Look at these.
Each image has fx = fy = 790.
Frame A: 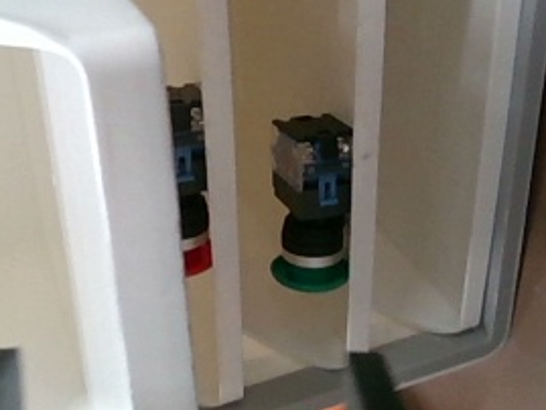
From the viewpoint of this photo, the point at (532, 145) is 36.9 centimetres away.
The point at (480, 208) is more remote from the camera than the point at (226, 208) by 5.9 centimetres.
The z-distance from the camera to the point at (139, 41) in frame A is 11.3 centimetres.
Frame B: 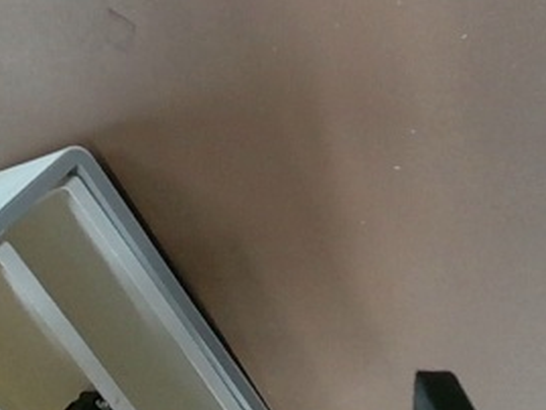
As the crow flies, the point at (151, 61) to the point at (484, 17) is 19.7 centimetres.
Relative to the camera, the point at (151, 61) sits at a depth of 44.3 centimetres.
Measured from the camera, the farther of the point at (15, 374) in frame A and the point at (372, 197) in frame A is the point at (372, 197) in frame A.
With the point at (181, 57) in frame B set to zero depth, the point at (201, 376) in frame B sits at 14.7 centimetres.
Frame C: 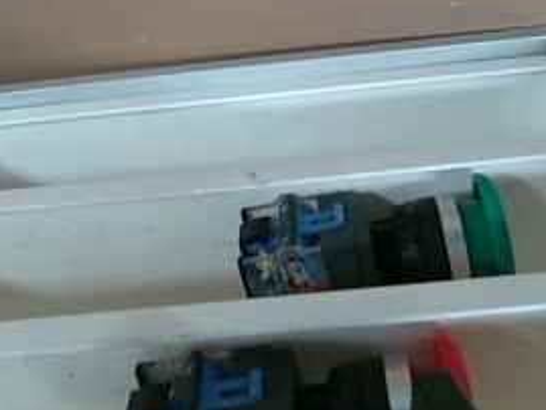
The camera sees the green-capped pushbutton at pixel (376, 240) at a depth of 23.2 centimetres.
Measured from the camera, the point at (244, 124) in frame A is 37.1 centimetres away.
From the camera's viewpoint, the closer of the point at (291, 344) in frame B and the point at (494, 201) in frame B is the point at (494, 201) in frame B.
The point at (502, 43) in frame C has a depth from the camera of 30.2 centimetres.
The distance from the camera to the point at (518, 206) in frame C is 24.1 centimetres.
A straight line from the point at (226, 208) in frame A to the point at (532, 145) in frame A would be 14.8 centimetres long.
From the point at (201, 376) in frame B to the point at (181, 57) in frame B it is 25.1 centimetres.
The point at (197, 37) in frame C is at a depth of 31.1 centimetres.
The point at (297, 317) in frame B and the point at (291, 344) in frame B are 2.8 centimetres apart.
